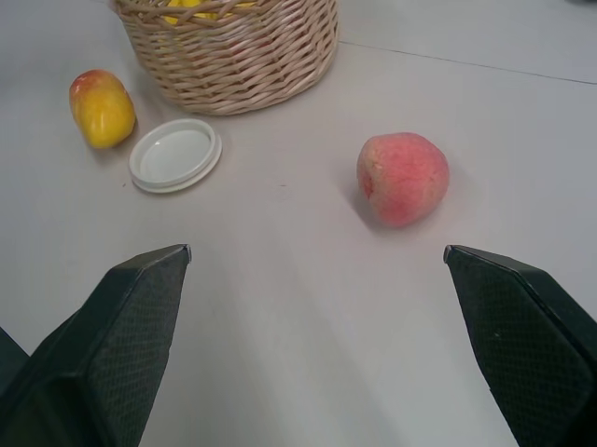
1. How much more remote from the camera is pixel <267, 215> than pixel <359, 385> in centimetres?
8.3 cm
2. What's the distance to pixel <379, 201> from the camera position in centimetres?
24.2 cm
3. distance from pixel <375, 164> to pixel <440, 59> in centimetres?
20.9 cm
